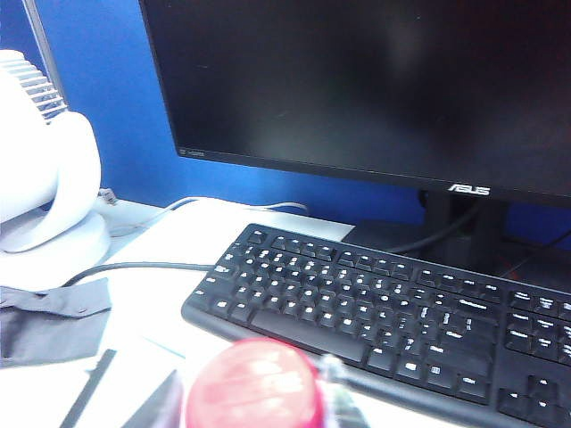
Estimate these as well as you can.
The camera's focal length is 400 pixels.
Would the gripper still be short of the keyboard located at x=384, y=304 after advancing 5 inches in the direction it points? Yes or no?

yes

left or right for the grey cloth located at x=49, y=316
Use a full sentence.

To reach the grey cloth located at x=49, y=316, the hand has to go left.

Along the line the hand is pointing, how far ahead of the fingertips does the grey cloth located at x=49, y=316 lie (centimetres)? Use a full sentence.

The gripper's remaining advance to be level with the grey cloth located at x=49, y=316 is 23.2 centimetres.

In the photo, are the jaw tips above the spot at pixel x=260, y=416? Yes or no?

Yes.

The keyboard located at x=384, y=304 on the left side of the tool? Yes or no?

no

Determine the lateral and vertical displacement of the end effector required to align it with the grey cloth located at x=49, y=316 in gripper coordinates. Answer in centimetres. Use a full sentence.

In the gripper's own frame, pointing the fingers straight at the grey cloth located at x=49, y=316 calls for a shift of 24.2 centimetres left and 22.5 centimetres down.

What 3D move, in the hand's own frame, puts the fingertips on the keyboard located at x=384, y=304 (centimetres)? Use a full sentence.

Using the gripper's own axes, the move from the fingertips to the keyboard located at x=384, y=304 is 9.2 centimetres right, 19.2 centimetres down and 22.1 centimetres forward.

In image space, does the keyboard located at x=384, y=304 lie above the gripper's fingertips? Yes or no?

Yes.

